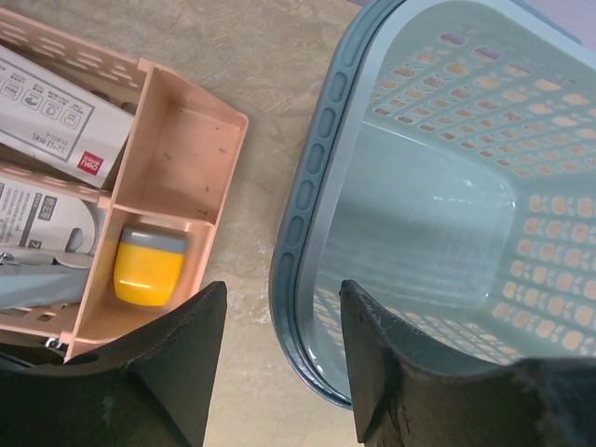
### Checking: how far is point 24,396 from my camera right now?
Relative to the camera, point 24,396 sits at a depth of 4.4 centimetres.

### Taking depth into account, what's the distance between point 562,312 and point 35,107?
Point 562,312 and point 35,107 sit about 42.8 centimetres from each other.

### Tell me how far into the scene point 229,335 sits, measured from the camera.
The range from the camera to point 229,335 is 32.0 centimetres.

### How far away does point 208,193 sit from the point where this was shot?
From the viewpoint of this photo, point 208,193 is 29.9 centimetres away.

